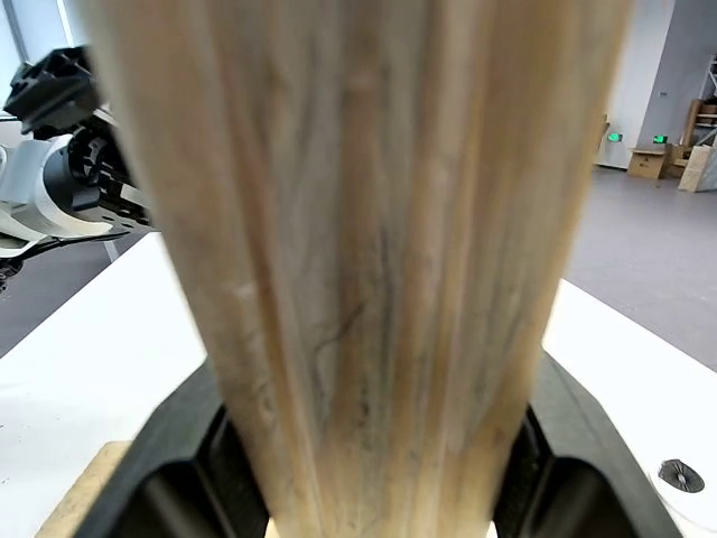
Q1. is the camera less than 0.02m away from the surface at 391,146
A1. No

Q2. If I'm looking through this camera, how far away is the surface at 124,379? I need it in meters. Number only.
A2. 0.322

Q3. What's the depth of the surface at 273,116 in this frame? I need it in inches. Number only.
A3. 1.5

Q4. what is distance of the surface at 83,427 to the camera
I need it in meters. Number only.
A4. 0.274

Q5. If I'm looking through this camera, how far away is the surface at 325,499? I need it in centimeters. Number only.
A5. 6.5

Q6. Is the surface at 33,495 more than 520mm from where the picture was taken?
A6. No

